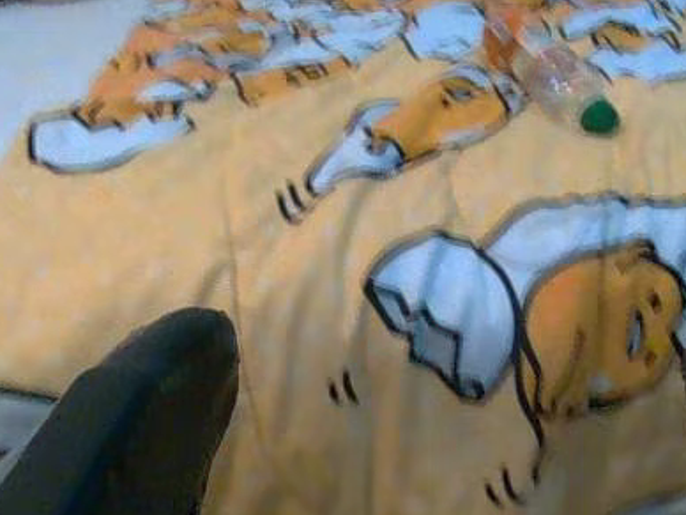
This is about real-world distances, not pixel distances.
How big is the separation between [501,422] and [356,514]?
4.42 inches

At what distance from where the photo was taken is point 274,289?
444mm

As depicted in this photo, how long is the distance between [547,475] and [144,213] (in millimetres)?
323

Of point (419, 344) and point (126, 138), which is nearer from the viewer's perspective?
point (419, 344)

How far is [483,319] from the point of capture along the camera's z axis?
0.447 m

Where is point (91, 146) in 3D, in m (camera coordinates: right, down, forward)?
(-0.200, -0.088, 0.598)

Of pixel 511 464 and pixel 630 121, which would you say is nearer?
pixel 511 464

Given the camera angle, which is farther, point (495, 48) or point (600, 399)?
point (495, 48)

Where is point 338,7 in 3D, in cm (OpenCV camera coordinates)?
(-0.4, -34.1, 100.6)

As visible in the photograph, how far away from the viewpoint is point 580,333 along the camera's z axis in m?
0.447

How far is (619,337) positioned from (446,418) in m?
0.128

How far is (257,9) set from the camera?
1045mm

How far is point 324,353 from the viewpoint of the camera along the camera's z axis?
0.438 meters

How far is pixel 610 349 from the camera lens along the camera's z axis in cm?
46.0

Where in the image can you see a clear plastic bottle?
(548, 69)

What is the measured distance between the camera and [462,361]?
445mm

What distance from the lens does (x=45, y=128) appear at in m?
0.632

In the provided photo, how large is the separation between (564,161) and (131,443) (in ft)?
1.615
